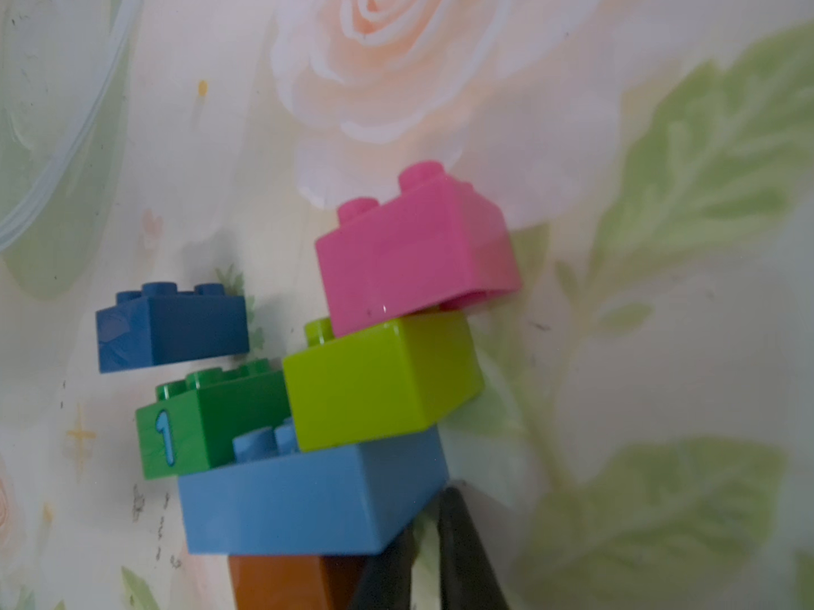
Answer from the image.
Calling sorted(objects, key=lambda o: o.y) on pixel coordinates with y pointing down, which is last, the pink brick at (421,252) or the orange brick at (275,583)? Answer: The orange brick.
Pulling a string tight with the pink brick at (421,252) as the anchor and the orange brick at (275,583) as the far end, which way does it stretch in the image, right or left? Answer: Left.
If this photo were turned upside down, which would then appear lower in it: the orange brick at (275,583) or the lime brick at (376,383)? Answer: The lime brick.
From the viewpoint of someone looking back toward the camera, is the pink brick at (421,252) left of the orange brick at (275,583)? Answer: Yes.
If y counts upward from the bottom of the image, does min(y of the lime brick at (376,383), y of the pink brick at (421,252)) equal the y of the lime brick at (376,383)? Answer: Yes.
